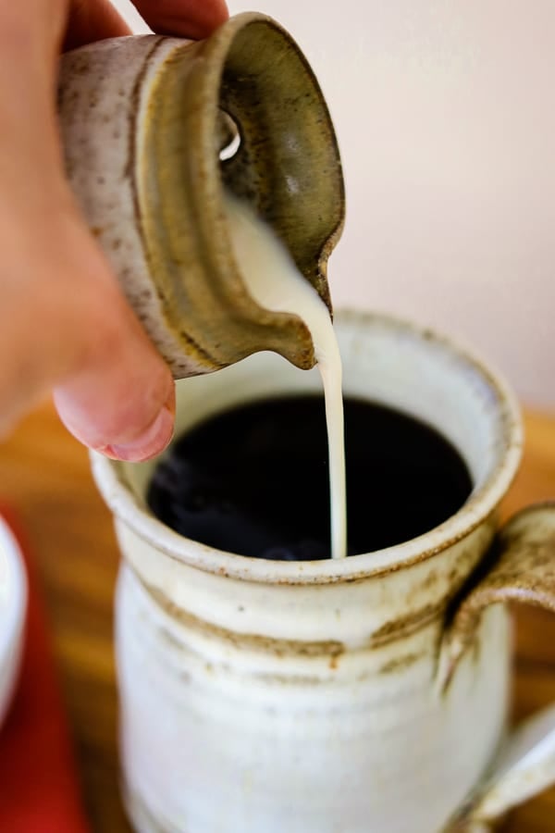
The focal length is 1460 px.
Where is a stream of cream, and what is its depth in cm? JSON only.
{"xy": [310, 307], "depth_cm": 29.3}
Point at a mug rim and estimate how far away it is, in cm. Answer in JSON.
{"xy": [361, 561], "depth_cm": 27.4}
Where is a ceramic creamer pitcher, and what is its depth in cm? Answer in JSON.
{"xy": [183, 177], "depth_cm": 23.1}
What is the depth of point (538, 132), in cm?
44.2
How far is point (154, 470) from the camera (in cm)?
33.9
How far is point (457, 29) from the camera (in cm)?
42.4
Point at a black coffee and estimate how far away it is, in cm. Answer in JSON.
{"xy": [289, 482], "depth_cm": 34.4}
